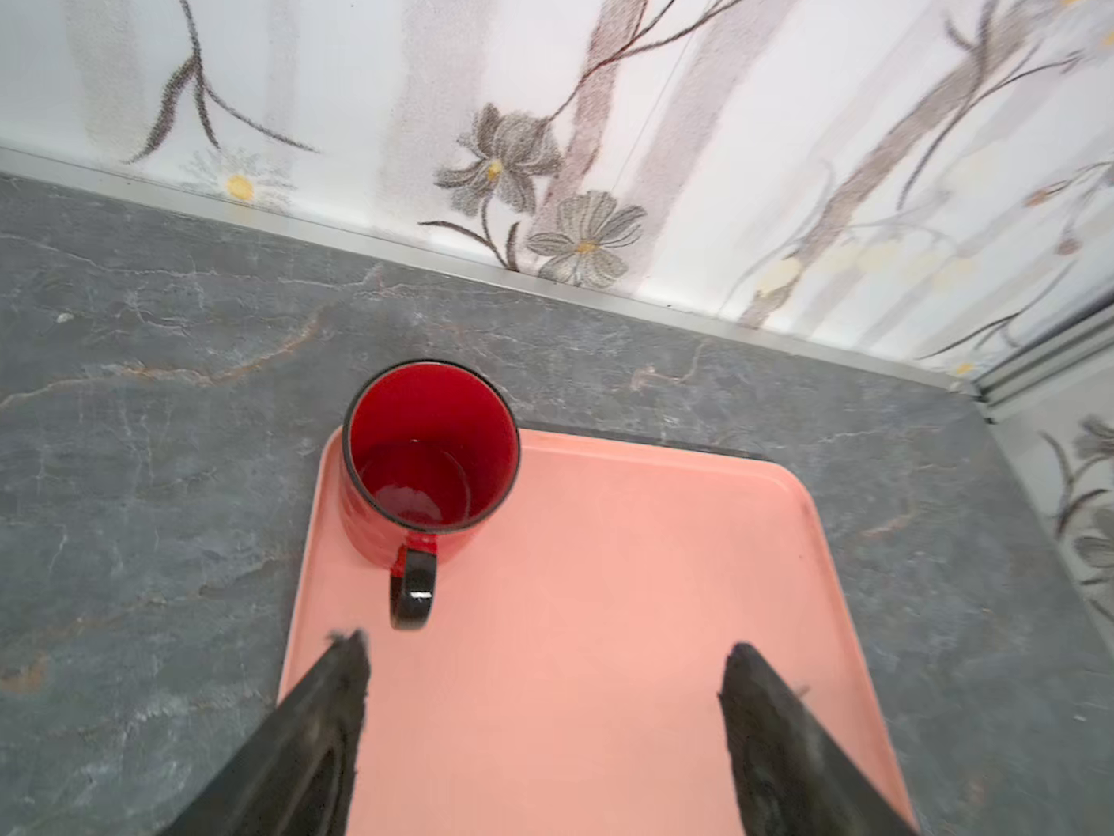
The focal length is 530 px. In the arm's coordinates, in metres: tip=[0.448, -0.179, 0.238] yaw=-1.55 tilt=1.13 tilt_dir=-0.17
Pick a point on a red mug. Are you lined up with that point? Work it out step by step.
Red mug: pixel (429, 459)
Spot straight below the gripper: (371, 736)
Gap right in the image ≈ 0.011 m
Gap up in the image ≈ 0.139 m
Image right, in the arm's axes = (cos(yaw), sin(yaw)) = (cos(-1.55), sin(-1.55)) = (0.021, -1.000)
Image up, in the arm's axes = (-sin(yaw), cos(yaw)) = (1.000, 0.021)
Move = gap right × image right + gap up × image up = 0.011 × (0.021, -1.000) + 0.139 × (1.000, 0.021) = (0.139, -0.008) m
Goal = tip + move = (0.448, -0.179) + (0.139, -0.008) = (0.587, -0.187) m
Length of the move = √(0.139² + (-0.008)²) = 0.139 m
Lined up (within 0.02 m)? 0.139 ≥ 0.02, so no
